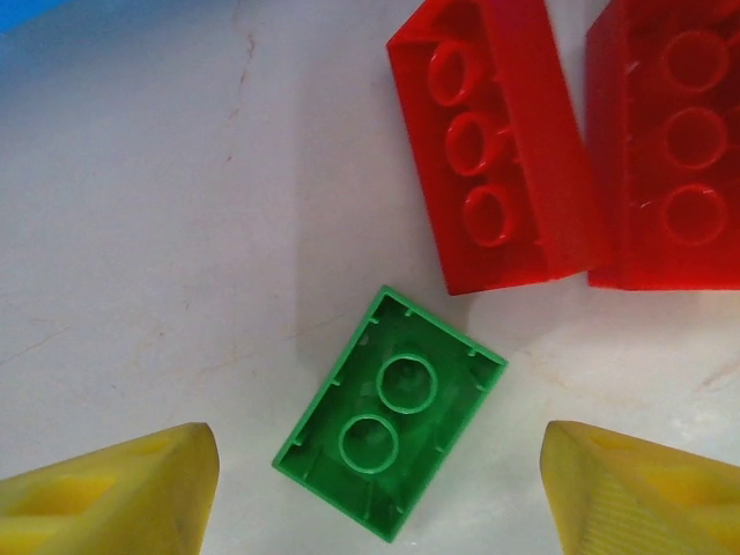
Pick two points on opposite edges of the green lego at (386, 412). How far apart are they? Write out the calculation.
Physical size ≈ 3.0 cm
Endpoints: (328, 376), (448, 452)
Apparent size = √((448 − 328)² + (452 − 376)²) = 142 px
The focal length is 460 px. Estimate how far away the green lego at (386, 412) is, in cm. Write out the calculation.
Depth = focal length × physical size ÷ apparent size = 460 × 3.0 ÷ 142 = 9.7 cm
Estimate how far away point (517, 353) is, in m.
0.118
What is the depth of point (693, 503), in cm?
7.0
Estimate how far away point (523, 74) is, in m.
0.086
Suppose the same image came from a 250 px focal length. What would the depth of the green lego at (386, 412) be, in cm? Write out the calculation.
Depth = focal length × physical size ÷ apparent size = 250 × 3.0 ÷ 142 = 5.3 cm
